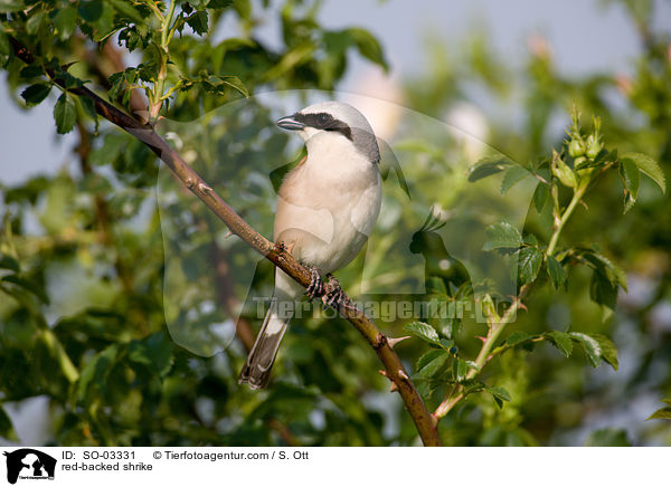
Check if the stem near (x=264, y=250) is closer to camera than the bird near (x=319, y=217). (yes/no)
Yes.
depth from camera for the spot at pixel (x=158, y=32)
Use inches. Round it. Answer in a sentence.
The camera sees the spot at pixel (x=158, y=32) at a depth of 19 in.
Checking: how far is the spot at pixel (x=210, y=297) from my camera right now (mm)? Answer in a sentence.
The spot at pixel (x=210, y=297) is at a depth of 640 mm.
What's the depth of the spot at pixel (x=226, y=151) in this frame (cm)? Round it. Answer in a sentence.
The estimated depth of the spot at pixel (x=226, y=151) from the camera is 62 cm.
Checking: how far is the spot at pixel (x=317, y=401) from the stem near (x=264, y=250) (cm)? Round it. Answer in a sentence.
From the spot at pixel (x=317, y=401) to the stem near (x=264, y=250) it is 22 cm.
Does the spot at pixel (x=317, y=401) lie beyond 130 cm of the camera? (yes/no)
No.
